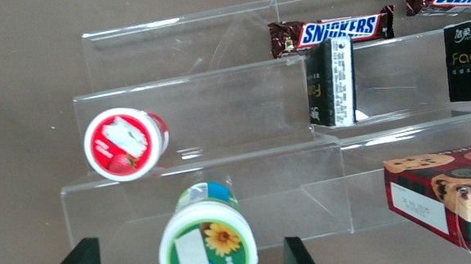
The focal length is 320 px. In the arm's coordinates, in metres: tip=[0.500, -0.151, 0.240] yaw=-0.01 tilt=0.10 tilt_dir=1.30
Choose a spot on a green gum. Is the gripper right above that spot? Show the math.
Green gum: pixel (209, 247)
Spot straight below the gripper: (194, 229)
Offset right in the image ~ 0.008 m
Offset up in the image ~ -0.010 m
Image right, in the arm's axes = (cos(yaw), sin(yaw)) = (cos(-0.01), sin(-0.01)) = (1.000, -0.010)
Image up, in the arm's axes = (-sin(yaw), cos(yaw)) = (0.010, 1.000)
Move = offset right * image right + offset up * image up = 0.008 * (1.000, -0.010) + (-0.010) * (0.010, 1.000) = (0.008, -0.010) m
Goal = tip + move = (0.500, -0.151) + (0.008, -0.010) = (0.508, -0.161) m
Length of the move = sqrt(0.008**2 + (-0.010)**2) = 0.013 m
Lined up (within 0.02 m)? 0.013 < 0.02, so yes
